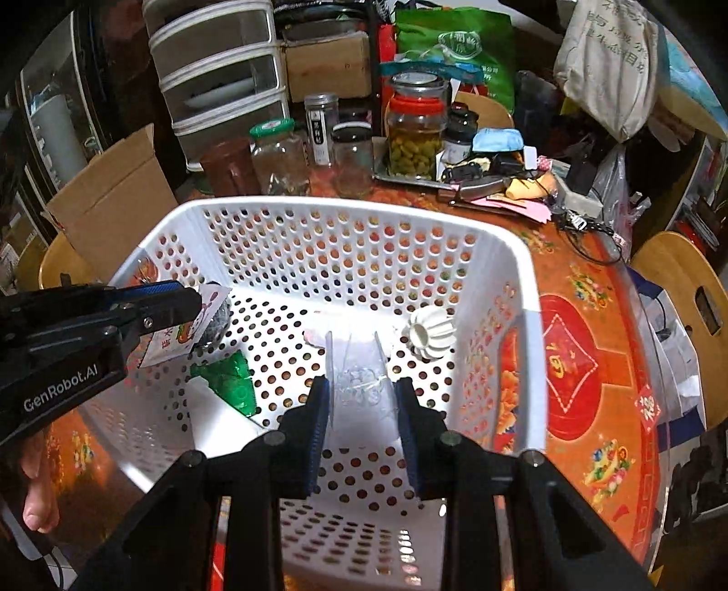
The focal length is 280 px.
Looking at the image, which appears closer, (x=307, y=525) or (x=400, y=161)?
(x=307, y=525)

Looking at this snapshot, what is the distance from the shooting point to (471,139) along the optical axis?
0.395 m

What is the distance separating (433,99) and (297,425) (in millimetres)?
448

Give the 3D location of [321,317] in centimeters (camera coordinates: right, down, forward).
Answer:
(-3.5, 0.5, 24.7)

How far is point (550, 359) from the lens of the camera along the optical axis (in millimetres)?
239

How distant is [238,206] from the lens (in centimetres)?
21.6

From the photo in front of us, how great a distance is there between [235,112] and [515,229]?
1.616ft

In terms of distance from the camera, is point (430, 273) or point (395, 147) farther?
point (395, 147)

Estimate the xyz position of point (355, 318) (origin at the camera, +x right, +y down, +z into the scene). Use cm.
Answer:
(-0.5, 0.6, 26.4)

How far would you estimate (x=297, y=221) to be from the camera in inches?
8.52

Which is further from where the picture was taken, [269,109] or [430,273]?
[269,109]

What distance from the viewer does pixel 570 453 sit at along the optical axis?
0.595ft

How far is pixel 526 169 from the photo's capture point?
1.231 ft

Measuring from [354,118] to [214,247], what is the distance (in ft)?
1.167

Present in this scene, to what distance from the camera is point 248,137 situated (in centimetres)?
39.5

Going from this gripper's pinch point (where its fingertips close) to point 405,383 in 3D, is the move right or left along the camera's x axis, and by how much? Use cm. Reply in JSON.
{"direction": "right", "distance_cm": 1.9}

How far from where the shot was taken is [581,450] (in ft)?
0.592

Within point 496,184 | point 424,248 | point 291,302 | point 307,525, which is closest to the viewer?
point 307,525

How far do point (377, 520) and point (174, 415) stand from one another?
20.7 centimetres

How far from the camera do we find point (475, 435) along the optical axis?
0.155 m

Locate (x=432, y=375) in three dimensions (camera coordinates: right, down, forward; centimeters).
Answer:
(6.2, 5.5, 23.2)

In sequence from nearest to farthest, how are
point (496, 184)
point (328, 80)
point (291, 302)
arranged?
1. point (291, 302)
2. point (496, 184)
3. point (328, 80)

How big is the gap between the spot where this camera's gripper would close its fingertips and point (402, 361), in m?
0.117

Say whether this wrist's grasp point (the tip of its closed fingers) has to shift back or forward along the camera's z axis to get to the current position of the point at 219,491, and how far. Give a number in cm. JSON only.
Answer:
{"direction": "back", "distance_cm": 6.7}

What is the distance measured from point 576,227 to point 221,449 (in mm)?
542

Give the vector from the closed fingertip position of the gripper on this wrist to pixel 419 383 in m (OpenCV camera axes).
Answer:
(0.049, 0.024, 0.099)

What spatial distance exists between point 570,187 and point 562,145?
43.5cm
